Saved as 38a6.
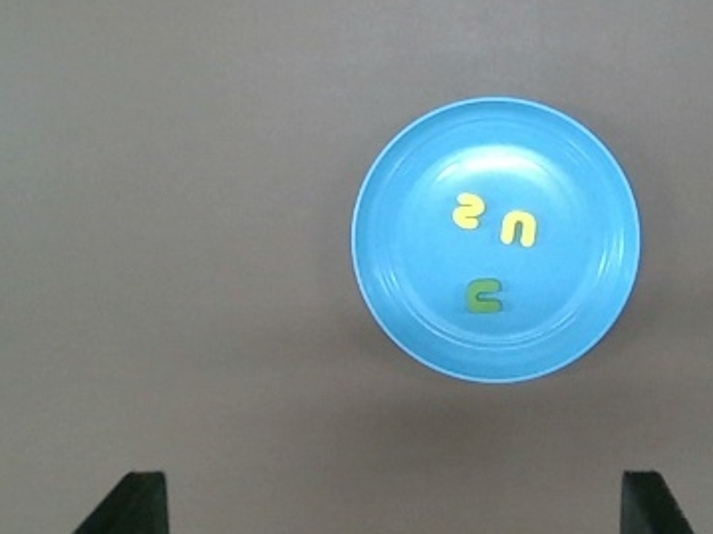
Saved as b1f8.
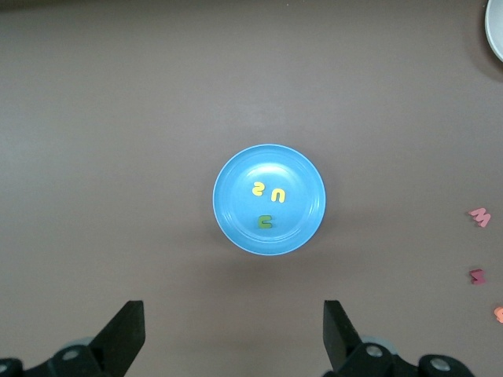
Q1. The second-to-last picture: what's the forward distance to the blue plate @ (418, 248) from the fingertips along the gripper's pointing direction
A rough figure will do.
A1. About 39 cm

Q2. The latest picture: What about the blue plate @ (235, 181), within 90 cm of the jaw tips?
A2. Yes

